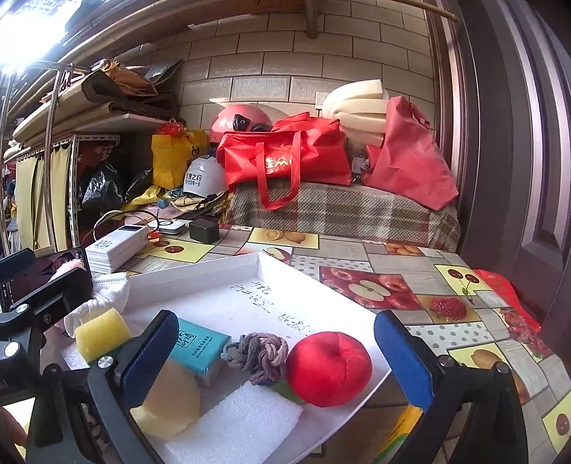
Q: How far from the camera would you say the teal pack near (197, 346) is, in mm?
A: Around 163 millimeters.
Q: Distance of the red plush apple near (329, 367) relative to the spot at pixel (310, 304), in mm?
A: Roughly 135 millimeters in a straight line.
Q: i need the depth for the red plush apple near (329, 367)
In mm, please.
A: About 136 millimeters from the camera.
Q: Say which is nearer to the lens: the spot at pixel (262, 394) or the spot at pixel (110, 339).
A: The spot at pixel (110, 339), by the look of it.
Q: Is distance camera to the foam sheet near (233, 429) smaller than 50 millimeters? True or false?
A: False.
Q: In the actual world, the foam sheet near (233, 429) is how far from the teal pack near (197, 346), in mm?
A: They're about 77 millimeters apart.
